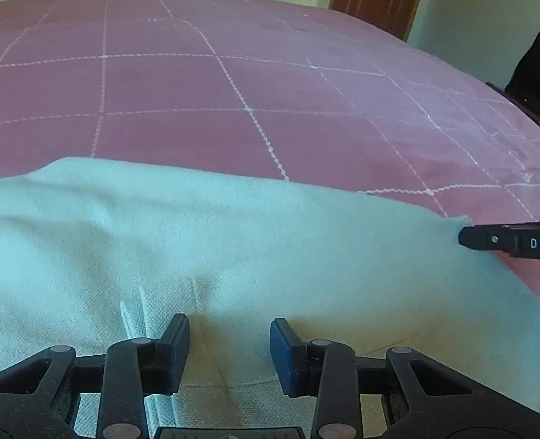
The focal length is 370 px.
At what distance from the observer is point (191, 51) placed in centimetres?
51.0

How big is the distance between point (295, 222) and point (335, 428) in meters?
0.180

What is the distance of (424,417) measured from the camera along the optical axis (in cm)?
6.2

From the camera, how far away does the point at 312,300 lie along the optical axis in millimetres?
189

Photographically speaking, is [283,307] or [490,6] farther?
[490,6]

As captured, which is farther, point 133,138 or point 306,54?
point 306,54

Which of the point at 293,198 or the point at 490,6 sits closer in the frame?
the point at 293,198

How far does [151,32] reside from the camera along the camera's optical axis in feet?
1.835

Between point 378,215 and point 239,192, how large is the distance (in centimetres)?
10.2

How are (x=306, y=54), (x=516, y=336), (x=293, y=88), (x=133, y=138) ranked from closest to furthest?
(x=516, y=336)
(x=133, y=138)
(x=293, y=88)
(x=306, y=54)

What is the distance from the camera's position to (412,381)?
78mm

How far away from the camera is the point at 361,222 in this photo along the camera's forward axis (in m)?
0.253

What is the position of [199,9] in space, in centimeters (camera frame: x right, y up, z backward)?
(-16.3, 52.7, -80.6)

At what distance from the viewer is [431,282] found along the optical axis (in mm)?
218

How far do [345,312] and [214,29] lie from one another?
63.3 cm

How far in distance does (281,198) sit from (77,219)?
0.137 m

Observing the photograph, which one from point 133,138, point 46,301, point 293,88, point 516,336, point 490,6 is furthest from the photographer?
point 490,6

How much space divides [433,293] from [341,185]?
0.147 metres

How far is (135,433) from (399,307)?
0.170m

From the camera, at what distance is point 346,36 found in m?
0.857

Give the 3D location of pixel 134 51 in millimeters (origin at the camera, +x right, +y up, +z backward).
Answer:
(-191, 249, -475)

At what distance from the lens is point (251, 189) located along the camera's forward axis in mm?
257

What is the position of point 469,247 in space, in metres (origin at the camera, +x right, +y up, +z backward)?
(0.160, -0.020, -0.264)
